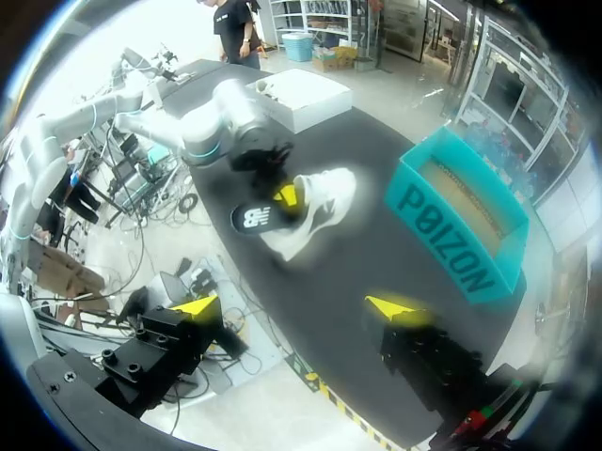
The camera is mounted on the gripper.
The depth of the shoe near <320, 209> is 41.8 centimetres.
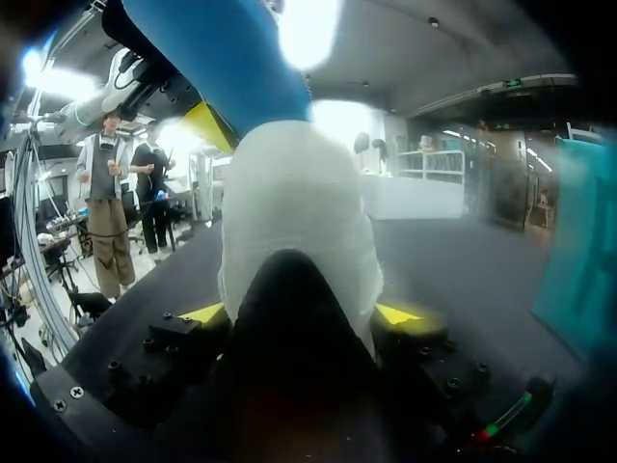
The depth of the white shoe near <294, 206> is 7.0 centimetres.
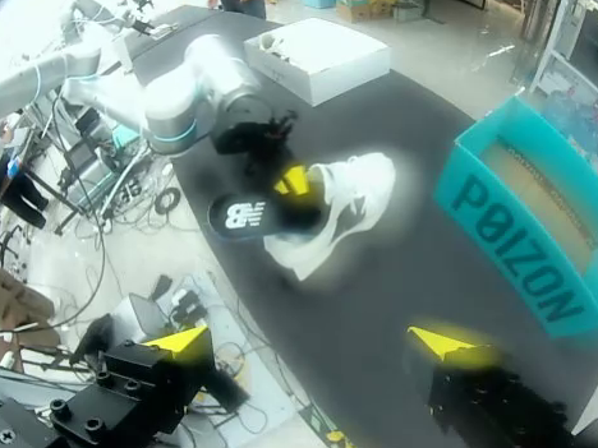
The depth of the spot at <283, 208> is 36.1 centimetres.
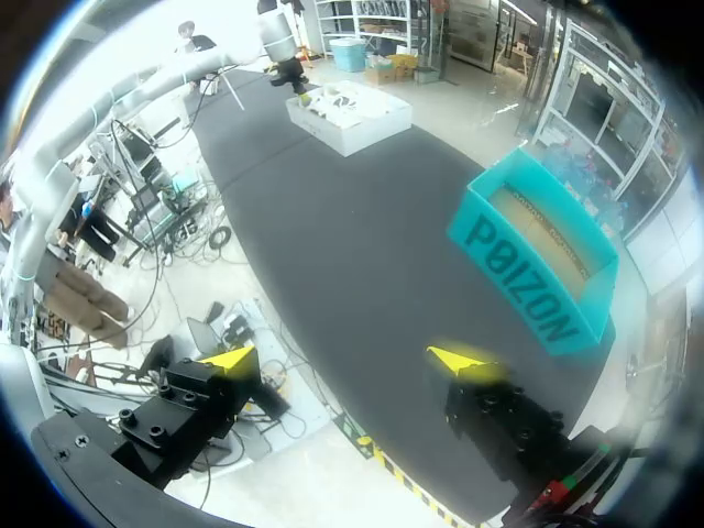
The depth of the teal box near <539, 265> is 29.2 centimetres.
